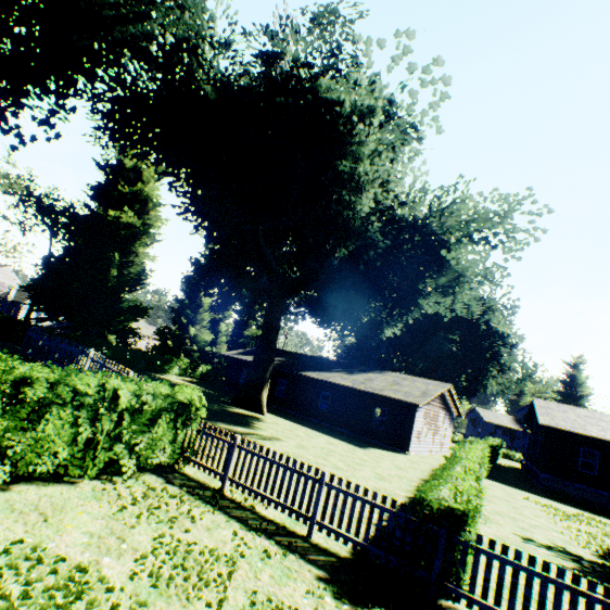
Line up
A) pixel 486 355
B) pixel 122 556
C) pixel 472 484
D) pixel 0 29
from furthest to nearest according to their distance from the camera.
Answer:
pixel 486 355
pixel 0 29
pixel 472 484
pixel 122 556

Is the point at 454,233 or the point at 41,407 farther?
the point at 454,233

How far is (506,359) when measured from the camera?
4070cm

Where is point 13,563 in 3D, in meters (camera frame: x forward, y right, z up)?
(4.16, -3.70, -3.29)

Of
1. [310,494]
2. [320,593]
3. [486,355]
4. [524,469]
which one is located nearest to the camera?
[320,593]

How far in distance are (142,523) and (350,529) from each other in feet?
13.4

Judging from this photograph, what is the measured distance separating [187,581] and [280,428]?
54.0ft

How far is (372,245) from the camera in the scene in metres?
24.5

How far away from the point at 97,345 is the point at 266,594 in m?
30.4

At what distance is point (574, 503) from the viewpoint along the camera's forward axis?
75.0ft

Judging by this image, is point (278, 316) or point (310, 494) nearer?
point (310, 494)

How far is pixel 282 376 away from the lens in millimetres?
32629

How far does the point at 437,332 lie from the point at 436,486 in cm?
3182

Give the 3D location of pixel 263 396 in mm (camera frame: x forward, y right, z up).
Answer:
(25325, -3119, -6798)

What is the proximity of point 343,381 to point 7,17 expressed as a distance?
30083mm

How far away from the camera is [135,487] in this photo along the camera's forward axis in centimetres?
740

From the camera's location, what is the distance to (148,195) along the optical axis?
3835 centimetres

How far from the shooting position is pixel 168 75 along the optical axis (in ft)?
68.8

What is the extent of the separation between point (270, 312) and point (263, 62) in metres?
16.2

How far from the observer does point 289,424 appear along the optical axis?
2332 cm

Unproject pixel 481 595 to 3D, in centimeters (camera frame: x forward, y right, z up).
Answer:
(602, 303, -502)

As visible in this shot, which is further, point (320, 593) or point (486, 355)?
point (486, 355)

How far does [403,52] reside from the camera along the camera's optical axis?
859 inches
